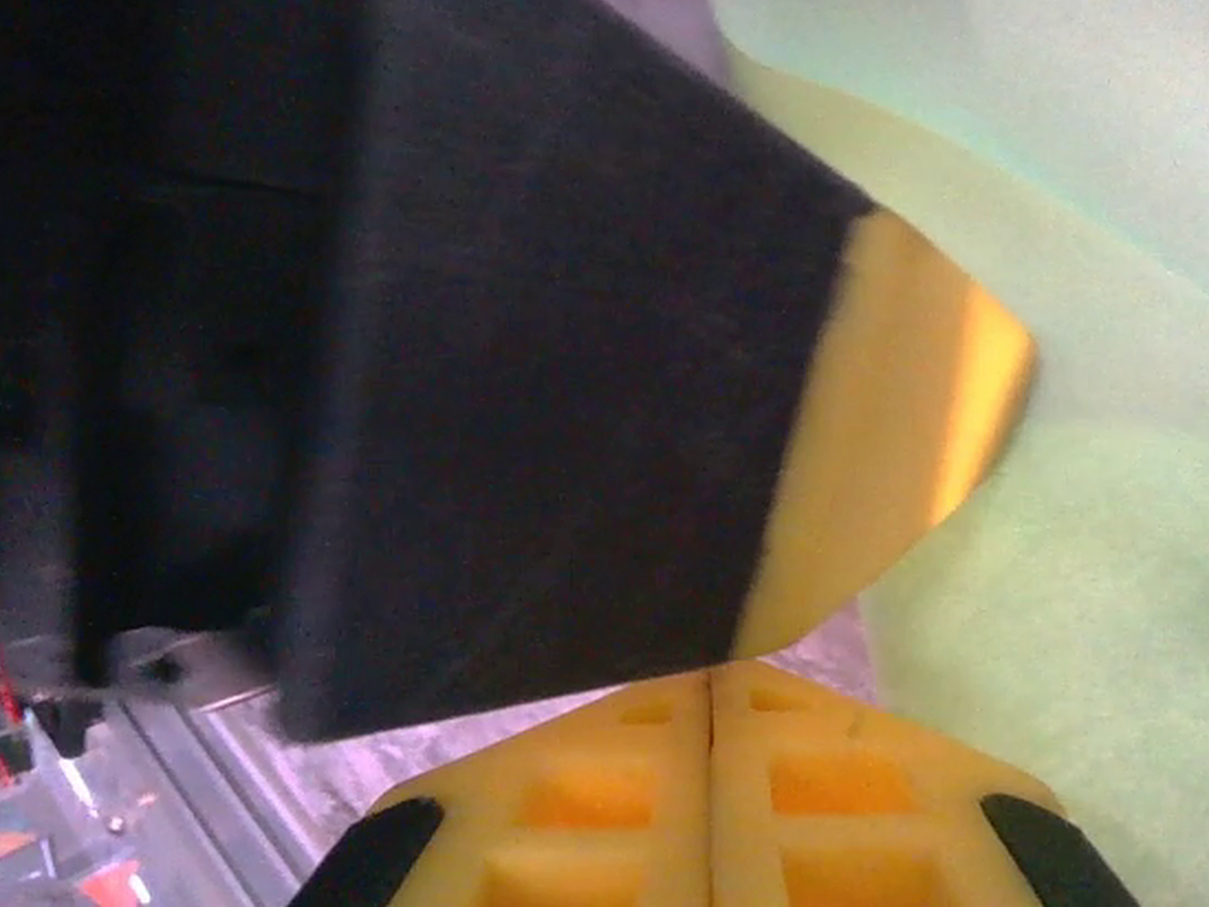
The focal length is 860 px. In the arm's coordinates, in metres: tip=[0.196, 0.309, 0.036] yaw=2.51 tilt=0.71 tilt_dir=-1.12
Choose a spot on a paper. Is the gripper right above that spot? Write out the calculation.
Paper: pixel (1152, 619)
Going straight down, the gripper lands at: (813, 636)
Error right in the image ≈ 0.040 m
Error up in the image ≈ 0.012 m
Image right, in the arm's axes = (cos(yaw), sin(yaw)) = (cos(2.51), sin(2.51)) = (-0.807, 0.590)
Image up, in the arm's axes = (-sin(yaw), cos(yaw)) = (-0.590, -0.807)
Move = error right × image right + error up × image up = 0.040 × (-0.807, 0.590) + 0.012 × (-0.590, -0.807) = (-0.039, 0.014) m
Target = tip + move = (0.196, 0.309) + (-0.039, 0.014) = (0.157, 0.323) m
Distance to move = √((-0.039)² + 0.014²) = 0.041 m
Lined up (within 0.02 m)? 0.041 ≥ 0.02, so no
